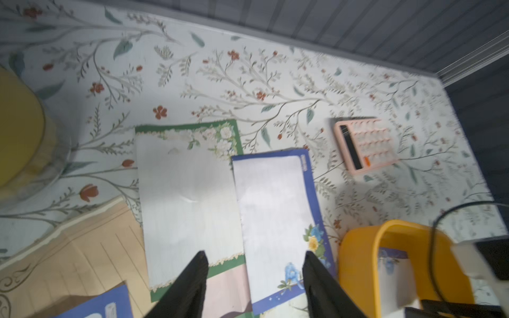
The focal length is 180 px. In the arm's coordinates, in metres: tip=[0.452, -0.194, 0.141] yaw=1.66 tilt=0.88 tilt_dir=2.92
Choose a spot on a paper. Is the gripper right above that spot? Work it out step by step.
Paper: pixel (283, 231)
Where the gripper would land: (217, 244)
Offset right in the image: about 0.085 m
Offset up in the image: about 0.012 m
Image right, in the arm's axes = (cos(yaw), sin(yaw)) = (cos(1.66), sin(1.66)) = (-0.089, 0.996)
Image up, in the arm's axes = (-sin(yaw), cos(yaw)) = (-0.996, -0.089)
Move = offset right * image right + offset up * image up = 0.085 * (-0.089, 0.996) + 0.012 * (-0.996, -0.089) = (-0.020, 0.084) m
Target = tip + move = (0.452, -0.194) + (-0.020, 0.084) = (0.432, -0.110) m
Distance to move = sqrt((-0.020)^2 + 0.084^2) = 0.086 m
Lined up (within 0.02 m)? 0.086 >= 0.02, so no
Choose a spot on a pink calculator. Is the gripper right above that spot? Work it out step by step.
Pink calculator: pixel (363, 136)
Where the gripper would land: (217, 244)
Offset right in the image: about 0.239 m
Offset up in the image: about 0.157 m
Image right, in the arm's axes = (cos(yaw), sin(yaw)) = (cos(1.66), sin(1.66)) = (-0.089, 0.996)
Image up, in the arm's axes = (-sin(yaw), cos(yaw)) = (-0.996, -0.089)
Move = offset right * image right + offset up * image up = 0.239 * (-0.089, 0.996) + 0.157 * (-0.996, -0.089) = (-0.178, 0.224) m
Target = tip + move = (0.452, -0.194) + (-0.178, 0.224) = (0.274, 0.030) m
Distance to move = sqrt((-0.178)^2 + 0.224^2) = 0.286 m
Lined up (within 0.02 m)? 0.286 >= 0.02, so no
